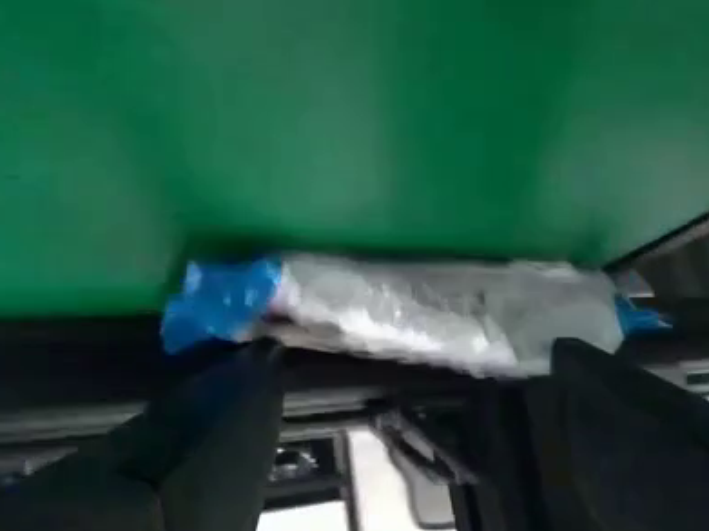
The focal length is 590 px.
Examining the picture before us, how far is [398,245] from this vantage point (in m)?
0.101

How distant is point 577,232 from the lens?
0.104 meters

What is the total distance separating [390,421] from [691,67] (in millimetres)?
96

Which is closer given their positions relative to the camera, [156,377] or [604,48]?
[604,48]

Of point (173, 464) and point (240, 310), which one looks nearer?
point (173, 464)

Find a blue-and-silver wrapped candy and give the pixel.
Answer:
(405,312)

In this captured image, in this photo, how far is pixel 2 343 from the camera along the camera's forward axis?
11.0 centimetres

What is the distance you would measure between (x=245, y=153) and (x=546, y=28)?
3.6 cm

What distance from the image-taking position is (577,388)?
93 millimetres

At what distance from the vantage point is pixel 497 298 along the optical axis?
4.31 inches

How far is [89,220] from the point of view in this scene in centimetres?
8.1

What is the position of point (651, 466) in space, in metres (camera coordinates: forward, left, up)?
(0.074, -0.038, -0.026)

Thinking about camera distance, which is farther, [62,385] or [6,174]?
[62,385]

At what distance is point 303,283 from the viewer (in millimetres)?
96

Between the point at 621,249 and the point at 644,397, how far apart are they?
0.143 ft

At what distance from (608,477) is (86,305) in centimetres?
9.1

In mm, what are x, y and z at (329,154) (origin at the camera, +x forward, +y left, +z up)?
(74, 3, 14)

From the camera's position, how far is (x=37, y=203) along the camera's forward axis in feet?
0.247
